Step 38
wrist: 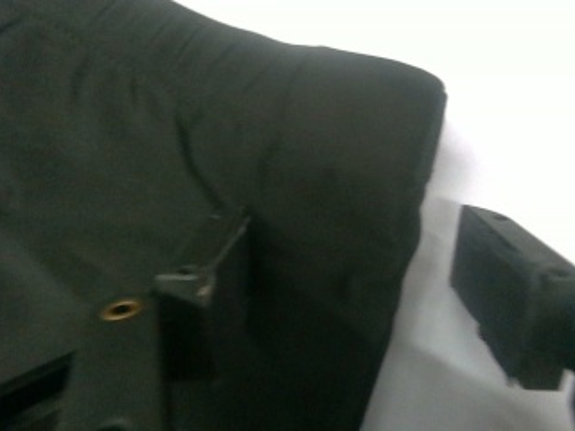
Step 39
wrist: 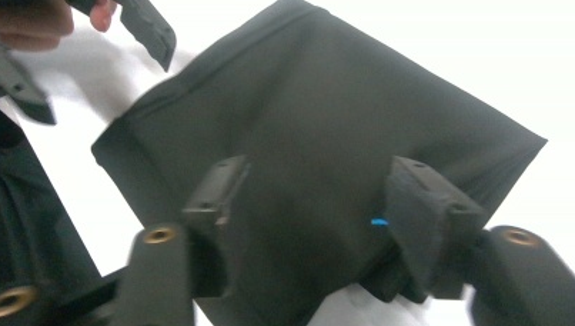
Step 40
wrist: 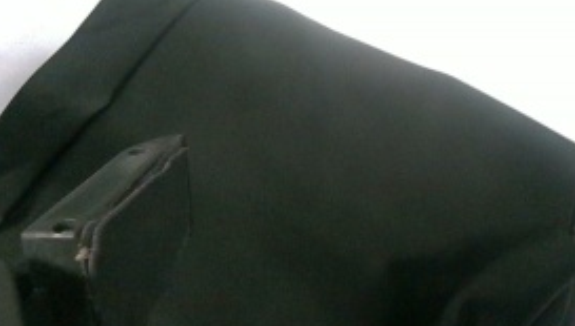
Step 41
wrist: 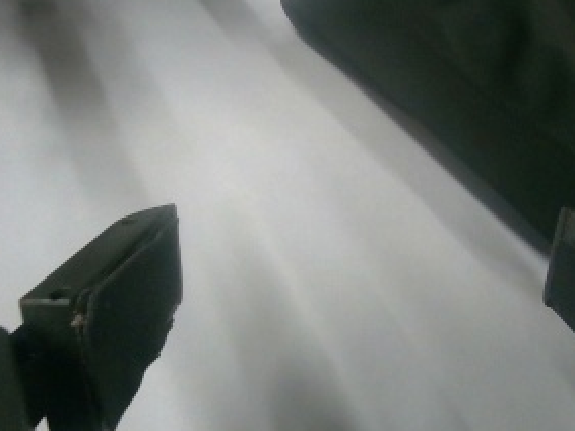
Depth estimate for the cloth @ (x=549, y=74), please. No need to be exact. 15 cm.
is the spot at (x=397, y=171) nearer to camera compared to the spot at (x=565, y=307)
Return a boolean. False
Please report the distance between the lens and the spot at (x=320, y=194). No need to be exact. 17 cm.
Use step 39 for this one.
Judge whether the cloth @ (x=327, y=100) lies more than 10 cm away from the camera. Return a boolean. True
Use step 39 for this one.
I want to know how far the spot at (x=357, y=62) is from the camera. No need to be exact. 22 cm.
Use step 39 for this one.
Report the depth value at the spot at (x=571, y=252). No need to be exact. 14 cm.
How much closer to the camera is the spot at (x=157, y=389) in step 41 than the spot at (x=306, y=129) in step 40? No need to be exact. 3 cm.
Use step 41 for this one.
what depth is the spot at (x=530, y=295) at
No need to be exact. 14 cm.
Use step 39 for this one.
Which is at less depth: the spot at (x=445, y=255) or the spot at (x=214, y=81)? The spot at (x=445, y=255).
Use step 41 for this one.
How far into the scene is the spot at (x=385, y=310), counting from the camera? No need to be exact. 14 cm.
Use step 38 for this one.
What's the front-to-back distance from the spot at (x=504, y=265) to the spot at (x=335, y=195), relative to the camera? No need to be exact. 3 cm.
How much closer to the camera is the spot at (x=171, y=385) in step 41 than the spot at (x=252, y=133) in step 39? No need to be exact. 6 cm.
